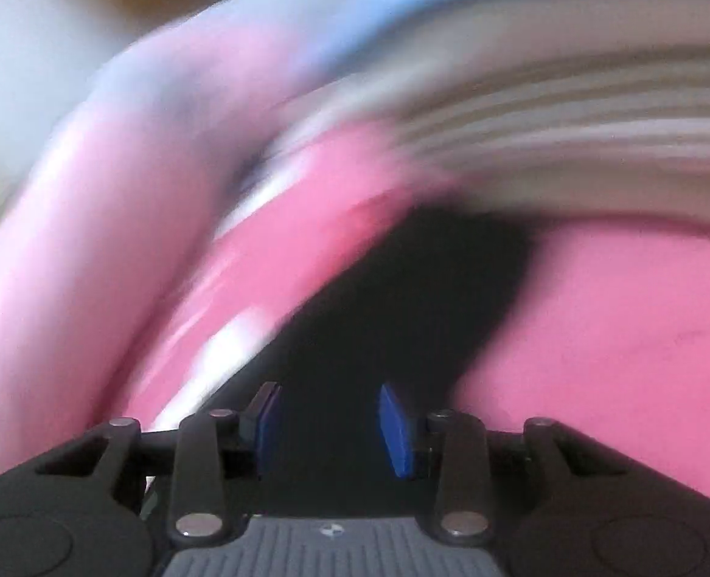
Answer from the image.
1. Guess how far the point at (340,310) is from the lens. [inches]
That's 13.2 in.
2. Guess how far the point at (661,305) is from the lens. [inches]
That's 7.2 in.
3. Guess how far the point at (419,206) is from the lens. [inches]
That's 13.7 in.
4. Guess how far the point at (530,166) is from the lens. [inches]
That's 9.7 in.
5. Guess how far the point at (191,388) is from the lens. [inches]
That's 16.3 in.
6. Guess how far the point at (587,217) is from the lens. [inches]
That's 9.6 in.
